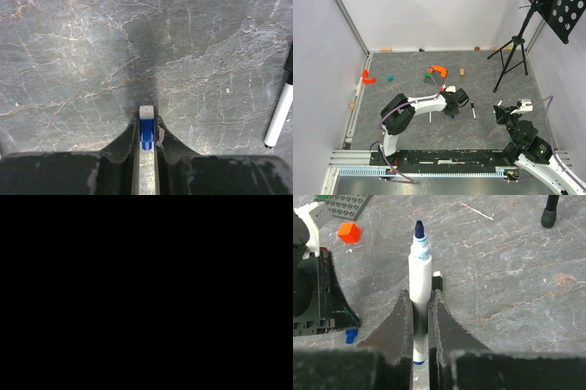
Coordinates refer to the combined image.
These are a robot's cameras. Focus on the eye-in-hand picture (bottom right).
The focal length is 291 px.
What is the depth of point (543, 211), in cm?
40.9
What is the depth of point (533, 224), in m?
0.403
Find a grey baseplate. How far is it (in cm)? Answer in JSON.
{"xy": [354, 195], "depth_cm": 55.7}
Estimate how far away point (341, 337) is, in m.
0.412
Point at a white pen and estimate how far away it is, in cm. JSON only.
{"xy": [419, 266], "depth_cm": 11.3}
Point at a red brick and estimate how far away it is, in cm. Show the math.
Position in the image: (349, 232)
Opposite edges: (340, 224), (357, 241)
Apparent size = sqrt((357 - 340)^2 + (241 - 224)^2) = 24 px
Physical size ≈ 4.0 cm
Depth = focal length * physical size / apparent size = 291 * 4.0 / 24 = 48.5 cm
